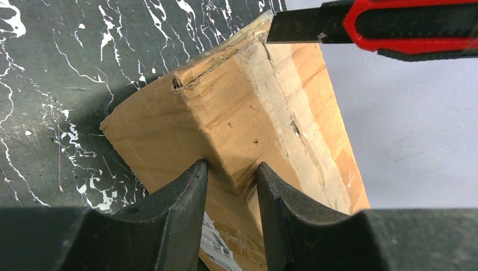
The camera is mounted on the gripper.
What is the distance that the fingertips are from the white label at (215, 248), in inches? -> 5.3 inches
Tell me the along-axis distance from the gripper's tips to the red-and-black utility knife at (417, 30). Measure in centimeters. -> 1.3 centimeters
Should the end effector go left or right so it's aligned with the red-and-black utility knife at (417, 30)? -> right
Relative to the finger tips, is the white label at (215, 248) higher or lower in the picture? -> lower
